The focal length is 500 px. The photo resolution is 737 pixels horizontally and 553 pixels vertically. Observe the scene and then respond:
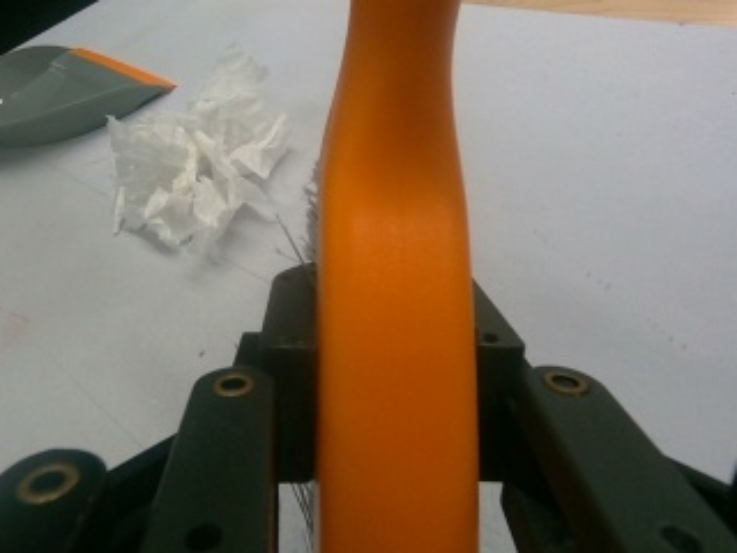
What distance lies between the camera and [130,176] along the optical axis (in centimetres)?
26.2

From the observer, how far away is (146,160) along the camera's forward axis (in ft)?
0.839

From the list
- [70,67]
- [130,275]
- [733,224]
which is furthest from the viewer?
[70,67]

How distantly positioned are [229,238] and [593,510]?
0.793 ft

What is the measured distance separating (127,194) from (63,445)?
0.140 metres

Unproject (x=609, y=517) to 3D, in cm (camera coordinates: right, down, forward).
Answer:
(2.3, 2.3, 5.1)

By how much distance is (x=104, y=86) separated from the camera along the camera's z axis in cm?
41.2

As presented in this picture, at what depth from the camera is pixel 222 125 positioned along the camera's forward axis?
28.3 centimetres

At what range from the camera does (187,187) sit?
264mm

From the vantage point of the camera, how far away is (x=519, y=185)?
0.264 m

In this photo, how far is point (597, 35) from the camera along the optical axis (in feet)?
1.133

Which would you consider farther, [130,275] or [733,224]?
[130,275]

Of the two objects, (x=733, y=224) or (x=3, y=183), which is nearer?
(x=733, y=224)

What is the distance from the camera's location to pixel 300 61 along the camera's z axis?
1.271 feet

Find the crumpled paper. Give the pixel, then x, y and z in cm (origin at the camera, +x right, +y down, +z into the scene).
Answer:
[192,157], at (-9.8, -6.6, 26.9)

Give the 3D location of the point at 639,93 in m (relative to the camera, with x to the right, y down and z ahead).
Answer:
(0.154, -0.105, 0.299)

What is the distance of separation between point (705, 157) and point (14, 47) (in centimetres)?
66.2
